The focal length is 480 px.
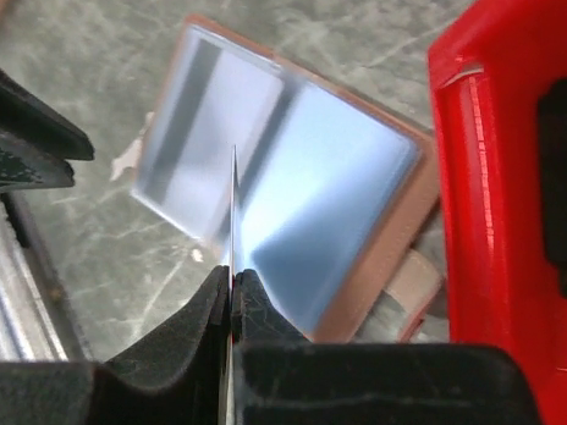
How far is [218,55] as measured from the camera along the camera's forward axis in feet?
0.728

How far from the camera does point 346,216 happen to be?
0.198 meters

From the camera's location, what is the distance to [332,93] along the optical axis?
20.2 centimetres

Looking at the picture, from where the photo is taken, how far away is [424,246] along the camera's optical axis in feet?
0.623

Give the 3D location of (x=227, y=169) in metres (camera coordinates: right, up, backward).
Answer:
(-0.027, 0.021, -0.228)

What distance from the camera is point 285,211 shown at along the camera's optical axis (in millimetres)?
214

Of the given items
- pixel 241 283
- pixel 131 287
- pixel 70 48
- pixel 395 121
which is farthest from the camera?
pixel 70 48

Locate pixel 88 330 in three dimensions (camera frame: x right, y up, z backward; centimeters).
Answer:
(-13.9, -8.4, -33.2)

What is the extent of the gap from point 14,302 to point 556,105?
413 millimetres

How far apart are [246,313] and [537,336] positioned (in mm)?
99

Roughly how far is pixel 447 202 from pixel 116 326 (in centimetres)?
24.0

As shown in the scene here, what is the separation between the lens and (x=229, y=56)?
220 millimetres

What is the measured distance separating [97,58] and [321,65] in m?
0.174

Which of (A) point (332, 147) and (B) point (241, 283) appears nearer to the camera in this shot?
(B) point (241, 283)

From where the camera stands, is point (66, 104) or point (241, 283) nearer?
point (241, 283)

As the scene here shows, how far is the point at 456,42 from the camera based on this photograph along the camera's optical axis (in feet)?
0.446

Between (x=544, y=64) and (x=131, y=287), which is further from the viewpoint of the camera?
(x=131, y=287)

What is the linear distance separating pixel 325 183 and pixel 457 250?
6.7 cm

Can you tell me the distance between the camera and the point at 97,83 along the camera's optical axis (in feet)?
1.023

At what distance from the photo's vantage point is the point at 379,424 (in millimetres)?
31

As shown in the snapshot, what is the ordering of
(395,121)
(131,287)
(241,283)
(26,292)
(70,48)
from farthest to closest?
(26,292) → (70,48) → (131,287) → (395,121) → (241,283)

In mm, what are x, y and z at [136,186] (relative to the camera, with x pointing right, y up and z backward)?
(-80, 14, -256)

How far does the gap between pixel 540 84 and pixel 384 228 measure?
7.2cm
